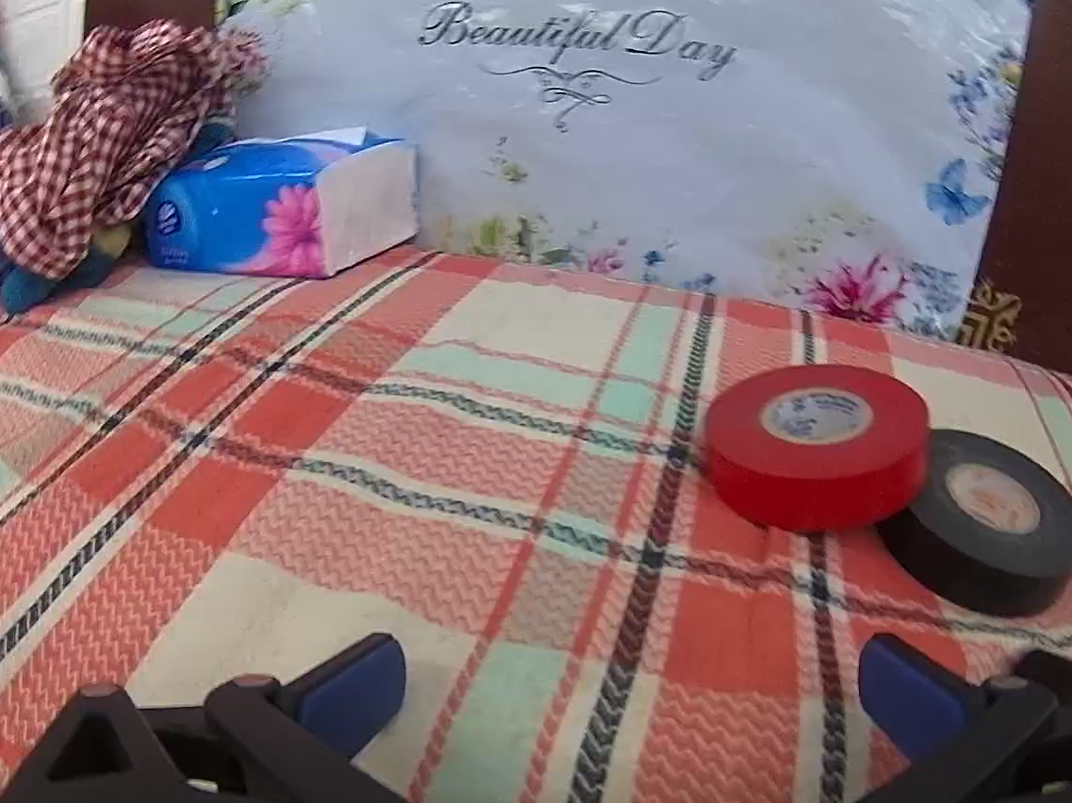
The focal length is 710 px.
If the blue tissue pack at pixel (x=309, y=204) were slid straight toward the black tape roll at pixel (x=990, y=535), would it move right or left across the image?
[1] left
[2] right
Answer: 2
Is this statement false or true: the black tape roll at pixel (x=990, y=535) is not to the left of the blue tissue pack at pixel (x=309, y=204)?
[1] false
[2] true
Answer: 2
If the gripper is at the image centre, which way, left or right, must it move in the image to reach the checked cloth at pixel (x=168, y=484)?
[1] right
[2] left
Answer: 2
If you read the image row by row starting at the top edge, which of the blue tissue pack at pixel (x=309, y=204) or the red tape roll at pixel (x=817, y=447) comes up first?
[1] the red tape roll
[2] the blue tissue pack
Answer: 2
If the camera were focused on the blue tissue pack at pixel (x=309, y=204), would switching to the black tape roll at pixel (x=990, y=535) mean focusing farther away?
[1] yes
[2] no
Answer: 2
